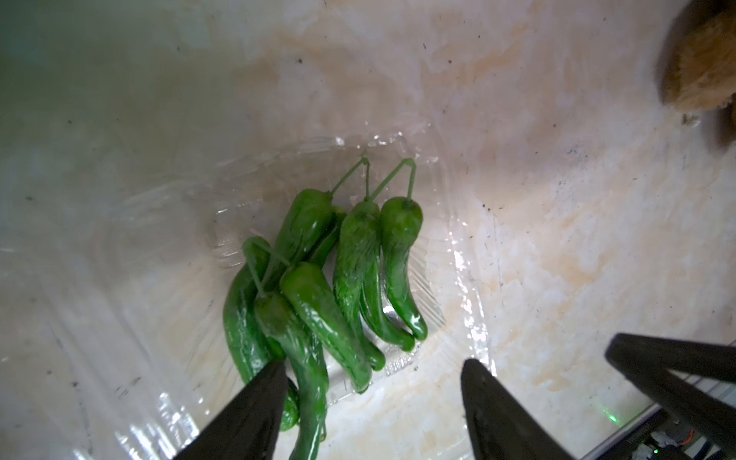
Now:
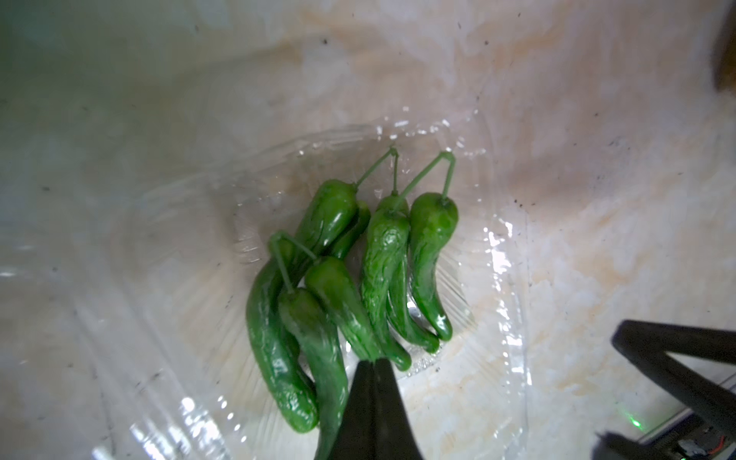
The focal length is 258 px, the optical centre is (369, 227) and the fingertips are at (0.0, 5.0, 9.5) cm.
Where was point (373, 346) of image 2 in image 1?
[347, 349]
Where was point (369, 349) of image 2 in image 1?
[343, 351]
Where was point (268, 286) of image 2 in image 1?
[245, 289]
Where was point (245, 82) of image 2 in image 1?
[224, 97]
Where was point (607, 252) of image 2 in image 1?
[572, 252]
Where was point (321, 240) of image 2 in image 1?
[301, 247]
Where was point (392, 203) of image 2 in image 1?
[364, 208]
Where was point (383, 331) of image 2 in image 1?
[357, 331]
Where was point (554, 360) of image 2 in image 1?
[528, 357]
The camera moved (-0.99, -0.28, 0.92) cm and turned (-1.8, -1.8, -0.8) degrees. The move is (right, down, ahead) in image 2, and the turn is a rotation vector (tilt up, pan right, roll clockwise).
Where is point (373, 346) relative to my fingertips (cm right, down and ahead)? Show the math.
Same point in image 1: (347, 349)
Lens distortion: small
With the camera's turn undone = (347, 349) rotated by (1.8, 1.8, 0.8) degrees = (354, 339)
Disparity in x = 354 − 373 = -19 px
Pixels from centre = 354 − 369 = -15 px
Depth = (focal length × move right − pixels from centre × move ahead) / disparity = (258 × (-0.99) − (-15) × 0.92) / (-19) = (-255.42 − (-13.8)) / (-19) = -241.62 / (-19) = 12.7 cm
Right of the camera ≈ 0.2 cm
Down from the camera ≈ 5.5 cm
Offset = (right, down, depth) − fingertips = (0.2, 5.5, 12.7) − (0.0, 5.0, 9.5) = (0.2, 0.5, 3.2) cm
Would the fingertips close on that exact spot? no
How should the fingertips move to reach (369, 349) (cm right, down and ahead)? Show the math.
Same point in image 1: (343, 351)
Lens distortion: small
With the camera's turn undone = (343, 351) rotated by (1.8, 1.8, 0.8) degrees = (350, 341)
Disparity in x = 350 − 369 = -19 px
Pixels from centre = 350 − 369 = -19 px
Depth = (focal length × move right − pixels from centre × move ahead) / disparity = (258 × (-0.99) − (-19) × 0.92) / (-19) = (-255.42 − (-17.48)) / (-19) = -237.94 / (-19) = 12.5 cm
Right of the camera ≈ 0.0 cm
Down from the camera ≈ 5.5 cm
Offset = (right, down, depth) − fingertips = (0.0, 5.5, 12.5) − (0.0, 5.0, 9.5) = (0.0, 0.5, 3.0) cm
Would the fingertips close on that exact spot? no
